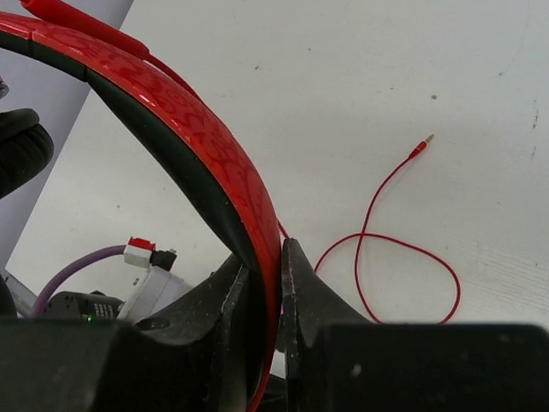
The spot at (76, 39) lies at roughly 0.108 meters from the camera.
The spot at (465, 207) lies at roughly 0.429 meters from the camera.
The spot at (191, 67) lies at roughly 0.735 meters from the camera.
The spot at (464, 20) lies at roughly 0.490 meters from the camera.
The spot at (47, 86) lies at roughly 0.847 meters from the camera.
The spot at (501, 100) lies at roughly 0.441 meters from the camera.
